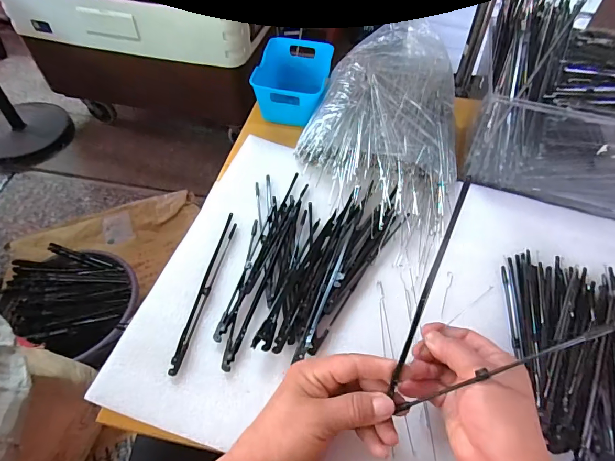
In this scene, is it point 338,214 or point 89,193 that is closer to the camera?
point 338,214

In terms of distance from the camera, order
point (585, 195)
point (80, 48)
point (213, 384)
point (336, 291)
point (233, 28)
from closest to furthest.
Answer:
1. point (213, 384)
2. point (336, 291)
3. point (585, 195)
4. point (233, 28)
5. point (80, 48)

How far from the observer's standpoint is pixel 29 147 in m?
1.268

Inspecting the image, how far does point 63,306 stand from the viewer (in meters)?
0.807

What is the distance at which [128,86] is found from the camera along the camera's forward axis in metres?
1.214

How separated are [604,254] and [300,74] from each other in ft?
1.627

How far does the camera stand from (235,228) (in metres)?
0.446

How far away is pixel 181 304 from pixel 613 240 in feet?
1.676

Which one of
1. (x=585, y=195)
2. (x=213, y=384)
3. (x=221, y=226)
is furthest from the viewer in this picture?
(x=585, y=195)

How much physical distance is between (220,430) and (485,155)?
42.9 cm

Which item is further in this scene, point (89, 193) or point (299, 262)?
point (89, 193)

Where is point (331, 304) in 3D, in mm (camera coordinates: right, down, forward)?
(24, 73, 381)

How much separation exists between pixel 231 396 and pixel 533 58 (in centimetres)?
48.7

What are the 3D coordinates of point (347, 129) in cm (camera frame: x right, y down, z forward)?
(5.2, -13.1, 49.7)

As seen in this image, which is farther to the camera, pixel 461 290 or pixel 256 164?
pixel 256 164

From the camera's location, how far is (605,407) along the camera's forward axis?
33.1 centimetres

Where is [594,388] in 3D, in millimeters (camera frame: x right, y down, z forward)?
(252, 139, 337)

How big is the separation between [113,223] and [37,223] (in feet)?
0.754

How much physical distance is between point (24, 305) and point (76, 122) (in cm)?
80.0

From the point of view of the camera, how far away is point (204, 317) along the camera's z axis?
0.376 meters

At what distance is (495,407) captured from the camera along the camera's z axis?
25.8cm

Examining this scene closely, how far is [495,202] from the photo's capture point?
50.4cm

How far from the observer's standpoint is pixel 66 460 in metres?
0.643
